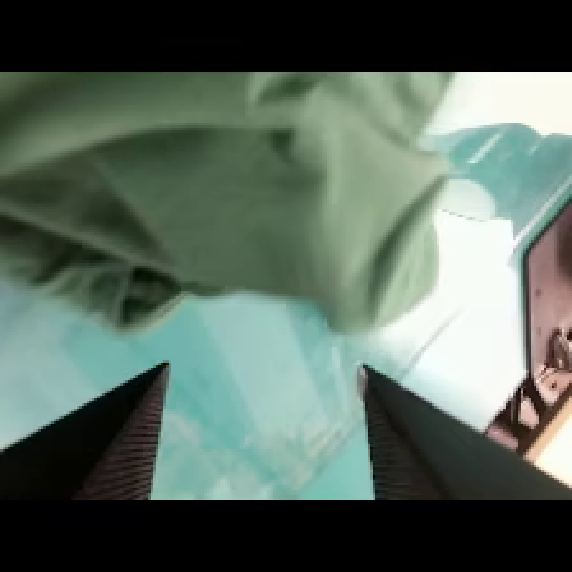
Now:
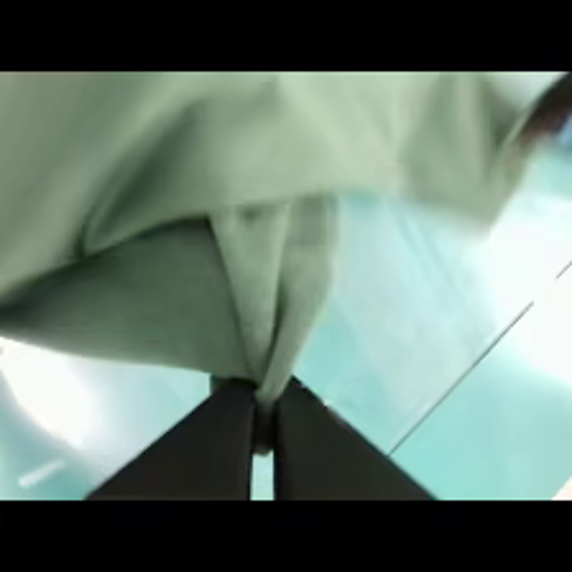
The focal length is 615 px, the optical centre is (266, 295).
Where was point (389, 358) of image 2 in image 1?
[310, 378]
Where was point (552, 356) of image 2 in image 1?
[452, 369]
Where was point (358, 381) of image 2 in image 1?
[274, 406]
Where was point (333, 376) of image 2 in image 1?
[248, 401]
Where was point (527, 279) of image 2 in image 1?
[448, 290]
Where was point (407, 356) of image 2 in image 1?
[328, 375]
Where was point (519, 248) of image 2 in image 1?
[449, 257]
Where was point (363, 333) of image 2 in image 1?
[289, 350]
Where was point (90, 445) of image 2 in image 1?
out of view
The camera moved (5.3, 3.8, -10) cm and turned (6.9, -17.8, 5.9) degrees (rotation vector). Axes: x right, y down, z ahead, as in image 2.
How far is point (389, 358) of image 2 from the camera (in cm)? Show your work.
Same point in image 1: (310, 378)
Lens distortion: small
Corrected for the turn = (310, 378) rotated by (-6.9, 17.8, -5.9) degrees = (530, 449)
Parallax in x = 530 - 389 = 141 px
Pixels from centre = 530 - 266 = 264 px
Depth = (focal length * move right - pixels from centre * move ahead) / parallax = (615 * 5.3 - 264 * (-10)) / 141 = (3259.5 - (-2640)) / 141 = 5899.5 / 141 = 41.8 cm
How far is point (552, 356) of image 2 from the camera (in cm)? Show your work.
Same point in image 1: (452, 369)
Lens distortion: small
Corrected for the turn = (452, 369) rotated by (-6.9, 17.8, -5.9) degrees = (711, 431)
Parallax in x = 711 - 552 = 159 px
Pixels from centre = 711 - 266 = 445 px
Depth = (focal length * move right - pixels from centre * move ahead) / parallax = (615 * 5.3 - 445 * (-10)) / 159 = (3259.5 - (-4450)) / 159 = 7709.5 / 159 = 48.5 cm
